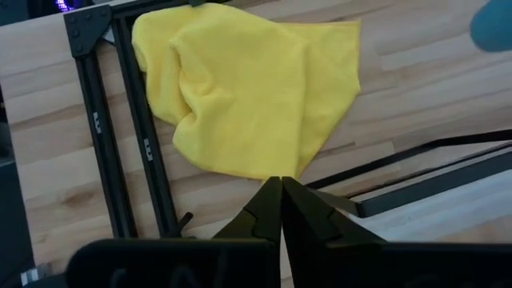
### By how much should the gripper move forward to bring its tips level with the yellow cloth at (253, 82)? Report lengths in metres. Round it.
Roughly 0.26 metres.

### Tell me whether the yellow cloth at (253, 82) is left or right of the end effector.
Left, no doubt.

